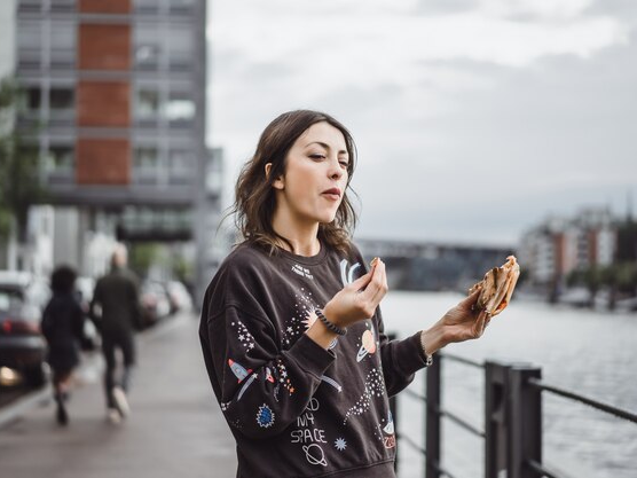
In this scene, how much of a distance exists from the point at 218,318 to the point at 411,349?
23.5 inches

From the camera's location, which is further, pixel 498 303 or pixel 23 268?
pixel 23 268

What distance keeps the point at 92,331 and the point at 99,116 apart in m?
25.1

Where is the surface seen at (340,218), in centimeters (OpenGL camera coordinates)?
(6, 5, -287)

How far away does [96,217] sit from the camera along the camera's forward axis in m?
70.7

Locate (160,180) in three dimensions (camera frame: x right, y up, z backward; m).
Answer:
(-7.05, 2.61, -49.56)

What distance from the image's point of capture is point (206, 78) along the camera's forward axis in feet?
140

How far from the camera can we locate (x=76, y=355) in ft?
38.4

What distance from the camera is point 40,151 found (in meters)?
44.8

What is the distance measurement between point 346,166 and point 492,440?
8.86ft

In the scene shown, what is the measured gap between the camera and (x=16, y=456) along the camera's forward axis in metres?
9.12

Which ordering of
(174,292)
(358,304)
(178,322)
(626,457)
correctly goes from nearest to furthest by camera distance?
(358,304) → (626,457) → (178,322) → (174,292)

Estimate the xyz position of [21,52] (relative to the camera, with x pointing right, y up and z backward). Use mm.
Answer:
(-13155, 8263, -49031)

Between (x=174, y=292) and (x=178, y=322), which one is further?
(x=174, y=292)

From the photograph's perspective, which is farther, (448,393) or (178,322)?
(178,322)

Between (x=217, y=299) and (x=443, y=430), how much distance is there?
33.4 feet

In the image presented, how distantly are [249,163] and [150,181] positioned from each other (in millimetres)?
47608

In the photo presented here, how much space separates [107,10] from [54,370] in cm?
3971

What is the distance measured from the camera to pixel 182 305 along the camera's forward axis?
64500 millimetres

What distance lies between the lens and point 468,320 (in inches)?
105

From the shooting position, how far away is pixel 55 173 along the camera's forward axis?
48656 millimetres

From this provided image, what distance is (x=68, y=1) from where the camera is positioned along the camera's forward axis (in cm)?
4888

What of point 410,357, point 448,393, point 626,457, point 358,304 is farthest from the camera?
point 448,393
